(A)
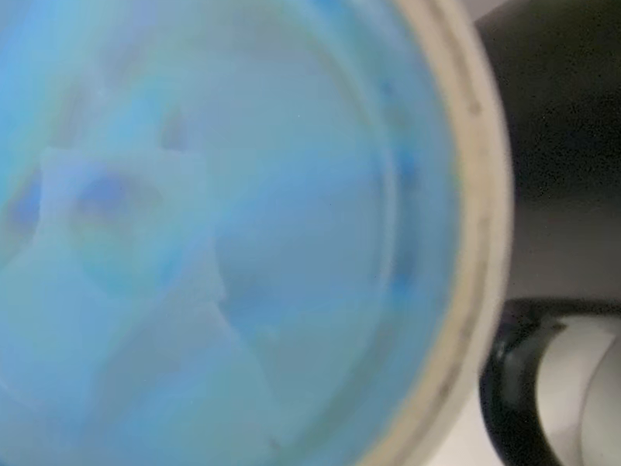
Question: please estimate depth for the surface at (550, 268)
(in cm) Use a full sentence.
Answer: The camera sees the surface at (550, 268) at a depth of 12.4 cm.

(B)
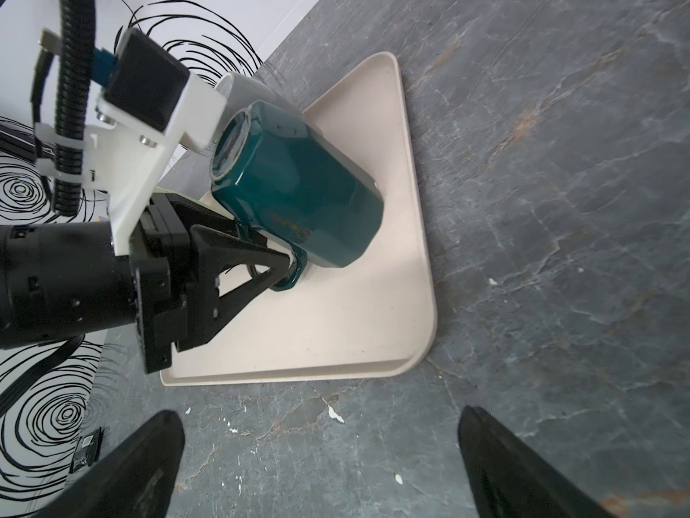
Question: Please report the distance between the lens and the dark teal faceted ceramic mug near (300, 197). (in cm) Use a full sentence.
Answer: Relative to the camera, the dark teal faceted ceramic mug near (300, 197) sits at a depth of 18.4 cm.

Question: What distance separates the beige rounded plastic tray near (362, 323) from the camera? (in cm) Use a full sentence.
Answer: The estimated depth of the beige rounded plastic tray near (362, 323) from the camera is 21.2 cm.

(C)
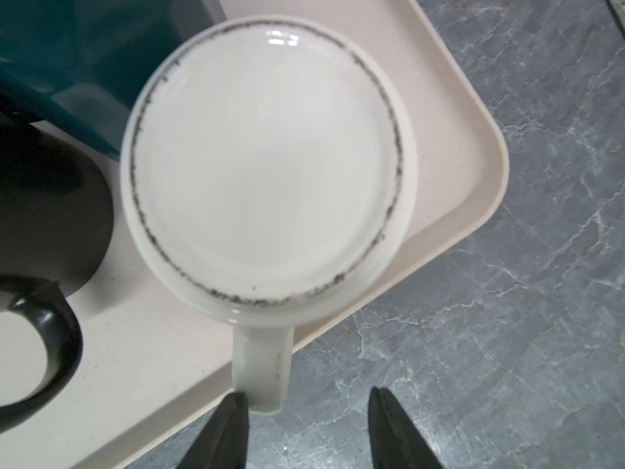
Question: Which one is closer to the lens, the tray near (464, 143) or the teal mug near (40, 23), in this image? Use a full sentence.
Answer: Comparing how far the tray near (464, 143) and the teal mug near (40, 23) are from the camera, the nearer is the teal mug.

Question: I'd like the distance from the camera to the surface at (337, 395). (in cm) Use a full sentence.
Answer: Along the camera's viewing axis, the surface at (337, 395) is 15.8 cm out.

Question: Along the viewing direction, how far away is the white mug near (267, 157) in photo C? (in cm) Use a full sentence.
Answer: The white mug near (267, 157) in photo C lies at roughly 7.5 cm from the camera.

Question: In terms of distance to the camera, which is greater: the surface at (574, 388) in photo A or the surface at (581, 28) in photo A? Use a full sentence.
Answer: When the surface at (574, 388) in photo A and the surface at (581, 28) in photo A are compared by camera distance, the farther is the surface at (574, 388) in photo A.

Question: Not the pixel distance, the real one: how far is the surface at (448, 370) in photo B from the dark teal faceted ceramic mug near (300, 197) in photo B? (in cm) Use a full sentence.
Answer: As the crow flies, the surface at (448, 370) in photo B to the dark teal faceted ceramic mug near (300, 197) in photo B is 13.0 cm.

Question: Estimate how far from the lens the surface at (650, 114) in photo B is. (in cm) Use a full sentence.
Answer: Relative to the camera, the surface at (650, 114) in photo B sits at a depth of 15.2 cm.

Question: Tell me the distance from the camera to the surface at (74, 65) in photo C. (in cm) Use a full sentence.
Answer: The camera is separated from the surface at (74, 65) in photo C by 8.0 cm.

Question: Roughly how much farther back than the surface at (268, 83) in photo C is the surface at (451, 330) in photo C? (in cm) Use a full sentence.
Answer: Depth-wise, the surface at (451, 330) in photo C exceeds the surface at (268, 83) in photo C by 8.2 cm.

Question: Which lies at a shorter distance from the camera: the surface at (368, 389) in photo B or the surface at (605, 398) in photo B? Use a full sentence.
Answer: Between the surface at (368, 389) in photo B and the surface at (605, 398) in photo B, the one closer to the camera is the surface at (605, 398) in photo B.

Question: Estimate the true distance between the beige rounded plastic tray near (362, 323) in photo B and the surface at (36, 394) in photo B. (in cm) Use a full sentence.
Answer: The estimated distance from the surface at (36, 394) in photo B to the beige rounded plastic tray near (362, 323) in photo B is 80.4 cm.

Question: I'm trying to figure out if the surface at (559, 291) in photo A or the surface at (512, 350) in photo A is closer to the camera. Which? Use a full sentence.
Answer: In the comparison between the surface at (559, 291) in photo A and the surface at (512, 350) in photo A, the closer to the camera is the surface at (559, 291) in photo A.

